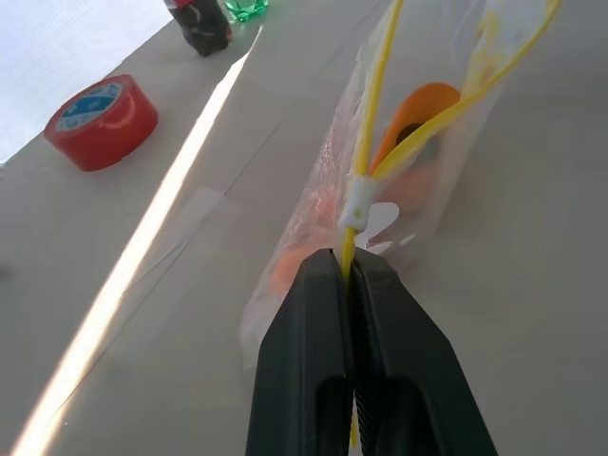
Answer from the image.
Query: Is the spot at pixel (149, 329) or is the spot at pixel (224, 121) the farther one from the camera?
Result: The spot at pixel (224, 121).
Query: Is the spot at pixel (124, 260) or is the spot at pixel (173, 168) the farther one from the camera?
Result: The spot at pixel (173, 168).
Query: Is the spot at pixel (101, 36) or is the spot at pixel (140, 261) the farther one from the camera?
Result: The spot at pixel (101, 36).
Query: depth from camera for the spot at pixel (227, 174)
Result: 31.7 cm.
